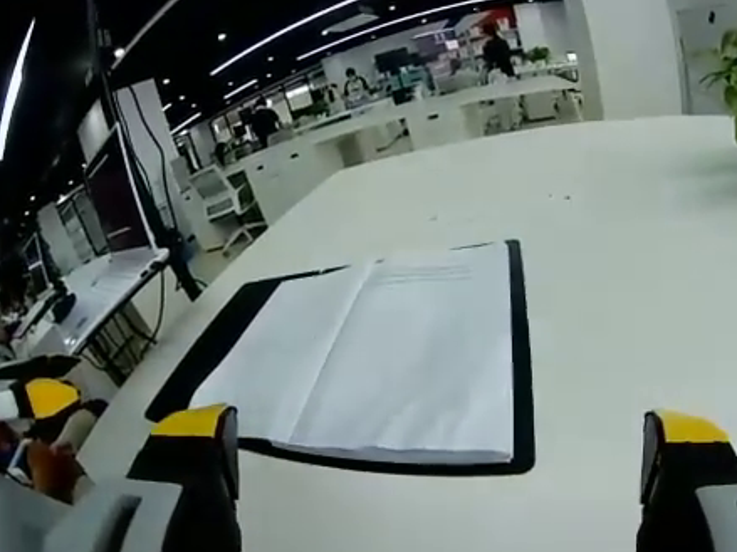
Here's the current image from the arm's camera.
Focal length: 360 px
Guess how far the surface at (526, 326) is from the lens. Roughly is fine. Don't use digits. Thirty-one centimetres.
Of the surface at (375, 213) and the surface at (214, 400), which one is farther from the camera? The surface at (375, 213).
Which lies at the greater depth: the surface at (331, 299) or the surface at (256, 277)? The surface at (256, 277).
Q: distance between the surface at (214, 400) and the surface at (375, 213)? Roughly is fine. Don't use digits. Forty-seven centimetres.
Does the surface at (595, 64) lie beyond 400 centimetres of the camera? No.
I'd like to know the distance between the surface at (252, 259) and the surface at (331, 299). Roughly is fine. Don't use digits. Thirty-six centimetres.
Is the camera more than 30 centimetres away from the surface at (252, 259)? Yes.
